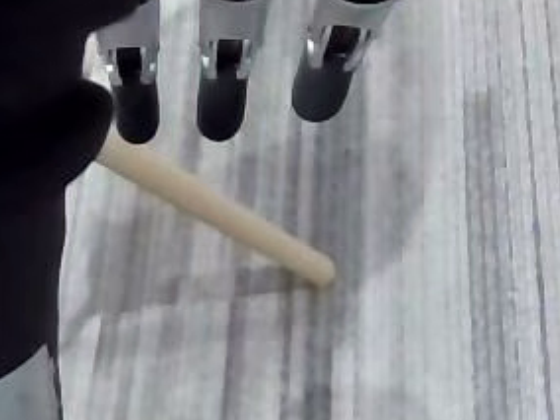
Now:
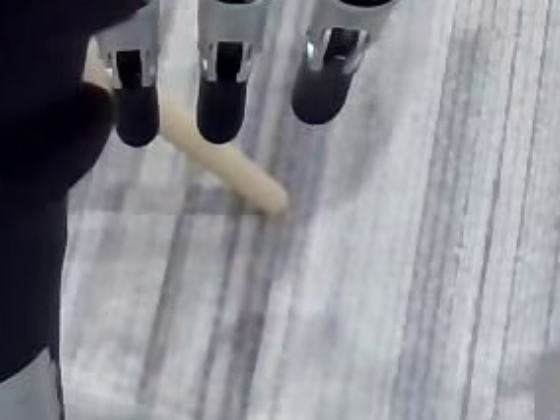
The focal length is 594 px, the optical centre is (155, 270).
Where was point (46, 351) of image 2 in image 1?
on the gripper
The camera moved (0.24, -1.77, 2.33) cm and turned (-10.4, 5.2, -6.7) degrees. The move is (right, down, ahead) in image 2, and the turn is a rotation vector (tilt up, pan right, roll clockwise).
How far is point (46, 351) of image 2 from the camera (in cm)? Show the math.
In image 1: it moves with the camera, so can't triangulate
Depth ≈ 7.0 cm
